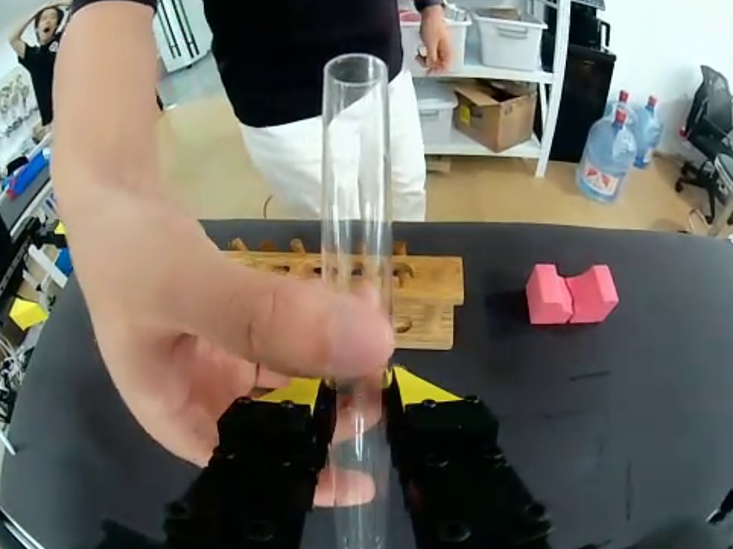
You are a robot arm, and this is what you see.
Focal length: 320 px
> In terms of distance from the camera, does the point at column 251, row 245 exceed the point at column 429, row 356? (Y/N)
Y
> If you measured from the camera, would the point at column 536, row 397 or the point at column 349, row 92 be closer?
the point at column 349, row 92
> How far into the scene is the point at column 574, row 324, counting from the camera? Roughly is fine.
26cm
> What is the Euclidean distance between the point at column 479, row 238 and the point at column 251, row 245? Roughly is fine.
26cm
> Is it the point at column 520, row 294 or the point at column 479, row 238 that's closer to the camera?
the point at column 520, row 294
